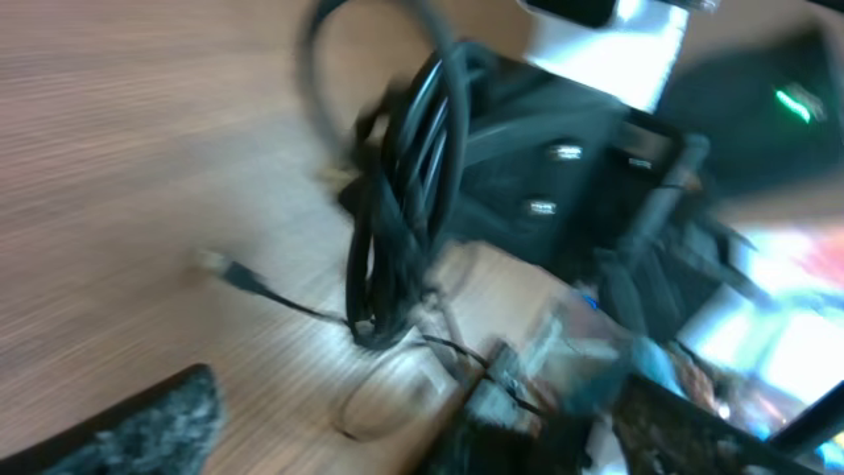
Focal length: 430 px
In the tool frame, the up-or-down offset from the tool line to the green light is 0.046 m up.
Relative to the gripper, the green light is on the right.
In the pointing direction, the distance still to close between the jaws and the green light is 0.109 m.
